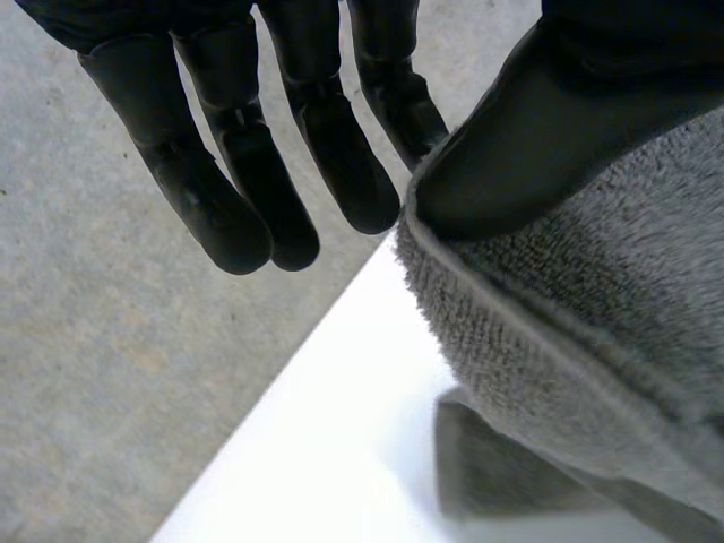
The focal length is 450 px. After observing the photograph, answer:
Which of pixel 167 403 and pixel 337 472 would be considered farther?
pixel 167 403

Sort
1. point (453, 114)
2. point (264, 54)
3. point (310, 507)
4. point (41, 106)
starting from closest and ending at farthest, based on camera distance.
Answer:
point (310, 507) < point (41, 106) < point (264, 54) < point (453, 114)

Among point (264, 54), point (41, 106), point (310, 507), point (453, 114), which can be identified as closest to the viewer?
point (310, 507)

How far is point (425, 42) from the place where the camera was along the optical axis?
2.127 feet

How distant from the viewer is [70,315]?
499 mm

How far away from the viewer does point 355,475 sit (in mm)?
371

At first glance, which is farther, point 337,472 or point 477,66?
point 477,66

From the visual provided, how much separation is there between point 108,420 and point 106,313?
13.0 cm

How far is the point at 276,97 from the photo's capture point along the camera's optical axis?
0.567m

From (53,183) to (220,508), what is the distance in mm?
401

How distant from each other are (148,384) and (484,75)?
66.2 centimetres

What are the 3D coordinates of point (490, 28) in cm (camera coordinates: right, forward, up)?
(20.1, 69.6, 39.0)

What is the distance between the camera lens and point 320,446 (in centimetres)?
43.3

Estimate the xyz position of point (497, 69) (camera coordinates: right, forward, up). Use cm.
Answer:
(21.6, 71.3, 33.3)

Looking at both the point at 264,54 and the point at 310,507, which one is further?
the point at 264,54

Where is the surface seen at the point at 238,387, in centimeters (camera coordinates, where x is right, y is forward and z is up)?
(-16.7, 59.1, -15.0)

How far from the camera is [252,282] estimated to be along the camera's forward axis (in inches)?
22.93

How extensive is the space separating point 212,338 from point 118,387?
0.120 m

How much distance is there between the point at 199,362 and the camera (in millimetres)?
566

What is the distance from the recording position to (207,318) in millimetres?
563

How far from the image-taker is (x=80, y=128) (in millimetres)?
481

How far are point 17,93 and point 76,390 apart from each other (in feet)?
1.076
